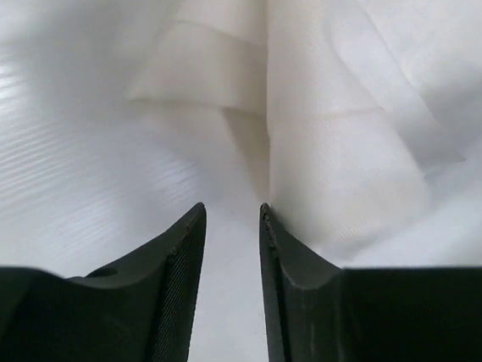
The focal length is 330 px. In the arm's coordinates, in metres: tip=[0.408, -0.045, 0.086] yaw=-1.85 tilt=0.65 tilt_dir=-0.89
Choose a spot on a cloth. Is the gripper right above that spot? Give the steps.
Cloth: pixel (203, 86)
Spot straight below the gripper: (187, 157)
Offset right in the image ≈ 0.011 m
Offset up in the image ≈ 0.044 m
Image right, in the arm's axes = (cos(yaw), sin(yaw)) = (cos(-1.85), sin(-1.85)) = (-0.276, -0.961)
Image up, in the arm's axes = (-sin(yaw), cos(yaw)) = (0.961, -0.276)
Move = offset right × image right + offset up × image up = 0.011 × (-0.276, -0.961) + 0.044 × (0.961, -0.276) = (0.039, -0.023) m
New position = tip + move = (0.408, -0.045) + (0.039, -0.023) = (0.447, -0.068) m
Distance to move = √(0.039² + (-0.023)²) = 0.045 m
Lined up (within 0.02 m)? 0.045 ≥ 0.02, so no
